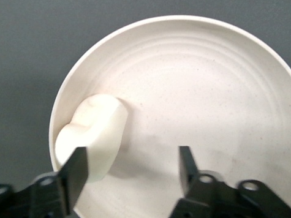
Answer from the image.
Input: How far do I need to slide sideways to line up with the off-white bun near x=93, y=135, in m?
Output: Left: 0.029 meters
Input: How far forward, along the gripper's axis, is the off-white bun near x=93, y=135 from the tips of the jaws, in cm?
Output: Around 0.6 centimeters
